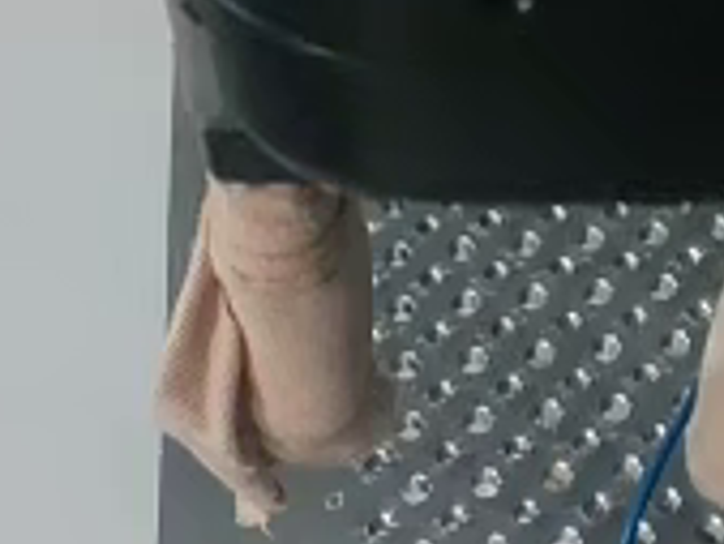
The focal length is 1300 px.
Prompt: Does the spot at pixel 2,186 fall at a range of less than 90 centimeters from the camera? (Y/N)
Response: Y

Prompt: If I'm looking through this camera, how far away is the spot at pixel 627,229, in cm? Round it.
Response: 41

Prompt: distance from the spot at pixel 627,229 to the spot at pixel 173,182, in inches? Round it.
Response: 6

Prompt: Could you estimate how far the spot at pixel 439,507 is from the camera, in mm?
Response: 362

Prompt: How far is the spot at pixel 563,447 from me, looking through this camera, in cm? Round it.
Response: 37

